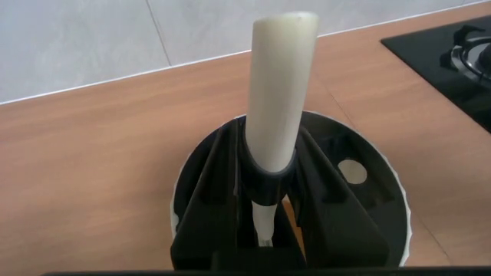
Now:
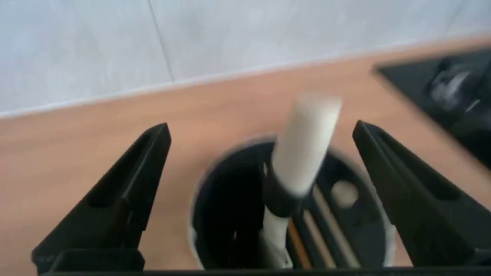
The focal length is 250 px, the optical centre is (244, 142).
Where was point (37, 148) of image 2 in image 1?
[31, 137]
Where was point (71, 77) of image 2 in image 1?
[63, 63]
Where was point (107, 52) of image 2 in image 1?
[97, 35]
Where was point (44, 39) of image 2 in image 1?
[30, 23]
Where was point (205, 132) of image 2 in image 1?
[202, 115]
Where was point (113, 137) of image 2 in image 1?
[107, 123]
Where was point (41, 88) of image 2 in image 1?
[33, 76]
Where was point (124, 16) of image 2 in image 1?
out of view
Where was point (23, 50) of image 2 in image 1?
[10, 35]
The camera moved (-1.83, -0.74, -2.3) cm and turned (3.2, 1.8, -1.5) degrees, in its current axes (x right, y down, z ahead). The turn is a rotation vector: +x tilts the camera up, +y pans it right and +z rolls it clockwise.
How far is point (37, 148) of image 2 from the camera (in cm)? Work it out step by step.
Match in image 1: (31, 137)
Lens distortion: too large to triangulate
Depth by eye: about 49.7 cm
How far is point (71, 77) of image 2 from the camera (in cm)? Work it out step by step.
Match in image 1: (63, 63)
Lens distortion: small
Without the rotation = (63, 63) rotated by (-3.2, -1.8, 1.5) degrees = (56, 72)
Disparity in x = 56 - 71 = -15 px
Pixels from centre = 56 - 244 = -188 px
Depth = (focal length * move right - pixels from centre * move ahead) / disparity = (250 * (-1.83) - (-188) * (-2.3)) / (-15) = (-457.5 - 432.4) / (-15) = -889.9 / (-15) = 59.3 cm
